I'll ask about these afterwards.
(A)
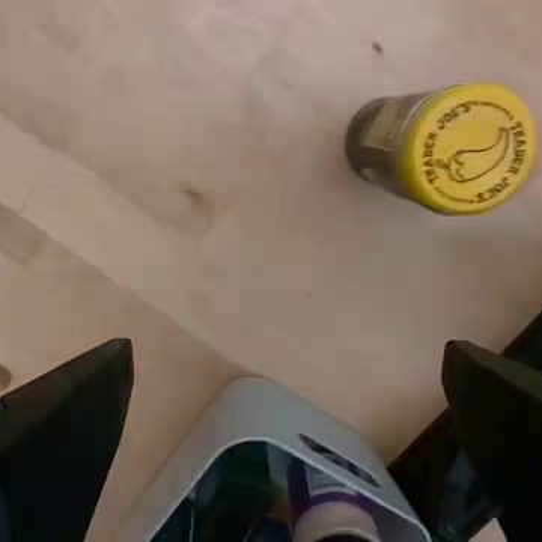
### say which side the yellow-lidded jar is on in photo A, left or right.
Right

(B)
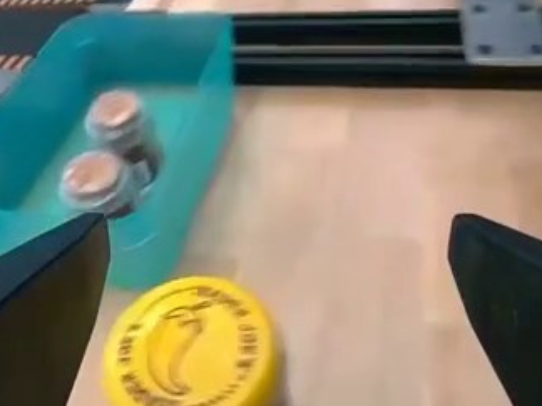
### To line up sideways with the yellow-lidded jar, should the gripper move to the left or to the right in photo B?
Left

